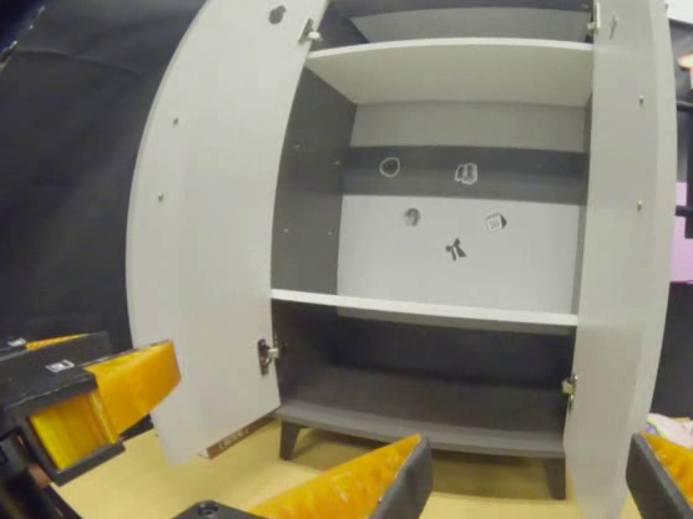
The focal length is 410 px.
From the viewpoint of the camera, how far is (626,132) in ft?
0.871

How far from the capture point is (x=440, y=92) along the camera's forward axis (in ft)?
2.421

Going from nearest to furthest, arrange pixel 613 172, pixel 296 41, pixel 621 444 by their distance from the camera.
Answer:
1. pixel 621 444
2. pixel 613 172
3. pixel 296 41

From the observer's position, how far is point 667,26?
17.7 centimetres

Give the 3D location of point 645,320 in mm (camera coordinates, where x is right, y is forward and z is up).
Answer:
(183, 195, -43)

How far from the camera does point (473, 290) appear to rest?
80.4 centimetres

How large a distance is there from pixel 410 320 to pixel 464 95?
1.748ft

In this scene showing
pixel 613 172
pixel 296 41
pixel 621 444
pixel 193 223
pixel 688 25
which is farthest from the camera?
pixel 688 25

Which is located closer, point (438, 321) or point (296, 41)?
point (296, 41)

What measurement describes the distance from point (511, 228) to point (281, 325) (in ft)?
1.657

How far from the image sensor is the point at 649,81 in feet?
0.657

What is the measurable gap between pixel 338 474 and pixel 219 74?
0.514 meters

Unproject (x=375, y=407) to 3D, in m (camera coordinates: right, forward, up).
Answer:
(0.032, 0.598, -0.263)

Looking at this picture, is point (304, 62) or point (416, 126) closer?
point (304, 62)

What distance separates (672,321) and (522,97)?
78.6cm

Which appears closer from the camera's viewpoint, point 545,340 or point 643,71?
point 643,71

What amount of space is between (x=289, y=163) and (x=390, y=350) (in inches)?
17.87

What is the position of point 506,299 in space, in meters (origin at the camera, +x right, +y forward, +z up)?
(0.331, 0.777, -0.095)

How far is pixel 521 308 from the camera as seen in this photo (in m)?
0.763

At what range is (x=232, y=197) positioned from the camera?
53.7cm

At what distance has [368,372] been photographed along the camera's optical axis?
0.760m

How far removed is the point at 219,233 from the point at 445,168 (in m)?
0.517

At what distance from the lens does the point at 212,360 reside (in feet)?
1.629
